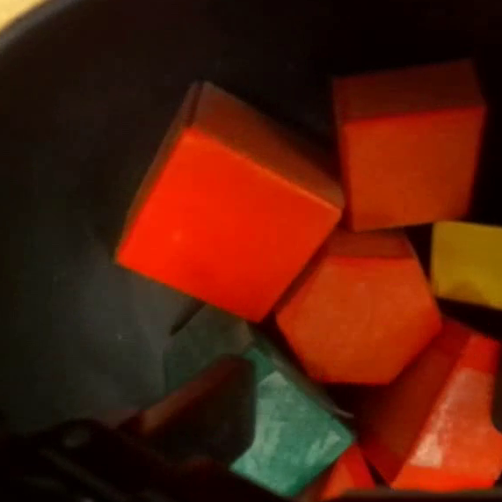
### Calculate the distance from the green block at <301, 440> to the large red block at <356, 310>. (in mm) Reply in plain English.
My estimate is 36 millimeters.

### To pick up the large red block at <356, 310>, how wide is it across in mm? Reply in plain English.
Close to 41 millimeters.

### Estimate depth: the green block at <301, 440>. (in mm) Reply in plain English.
Depth: 165 millimeters.

